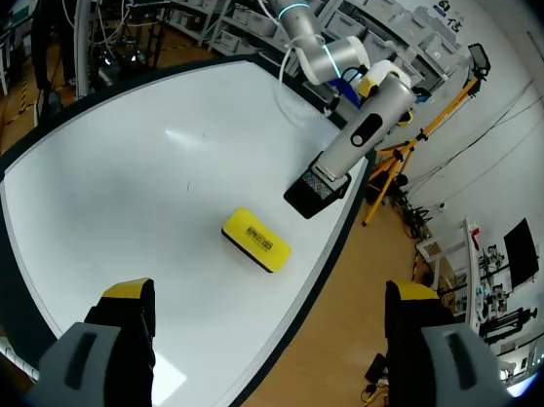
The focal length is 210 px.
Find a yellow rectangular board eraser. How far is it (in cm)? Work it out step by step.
Location: (268, 250)
Opposite edges: (230, 218), (284, 264)
Apparent span = √((284 − 230)² + (264 − 218)²) = 71 px
Actual span ≈ 10.9 cm
Depth = focal length × actual span ÷ apparent span = 210 × 10.9 ÷ 71 = 32.2 cm
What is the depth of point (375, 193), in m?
1.91
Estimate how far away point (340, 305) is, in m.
1.20
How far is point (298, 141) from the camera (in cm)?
52.2
